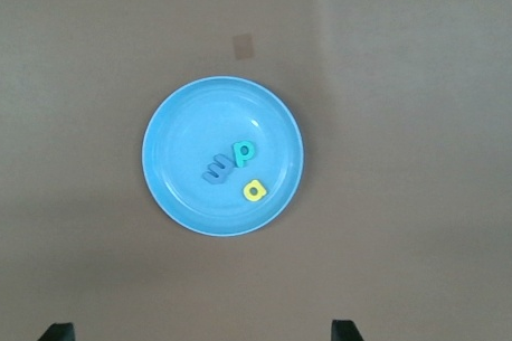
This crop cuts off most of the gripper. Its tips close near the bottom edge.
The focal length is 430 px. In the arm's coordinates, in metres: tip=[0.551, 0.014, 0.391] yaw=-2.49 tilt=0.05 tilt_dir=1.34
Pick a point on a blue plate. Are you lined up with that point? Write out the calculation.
Blue plate: pixel (223, 149)
Going straight down, the gripper lands at: (237, 177)
Error right in the image ≈ -0.018 m
Error up in the image ≈ 0.035 m
Image right, in the arm's axes = (cos(yaw), sin(yaw)) = (cos(-2.49), sin(-2.49)) = (-0.795, -0.606)
Image up, in the arm's axes = (-sin(yaw), cos(yaw)) = (0.606, -0.795)
Move = error right · image right + error up · image up = -0.018 · (-0.795, -0.606) + 0.035 · (0.606, -0.795) = (0.036, -0.017) m
Goal = tip + move = (0.551, 0.014) + (0.036, -0.017) = (0.587, -0.003) m
Length of the move = √(0.036² + (-0.017)²) = 0.040 m
Lined up (within 0.02 m)? 0.040 ≥ 0.02, so no
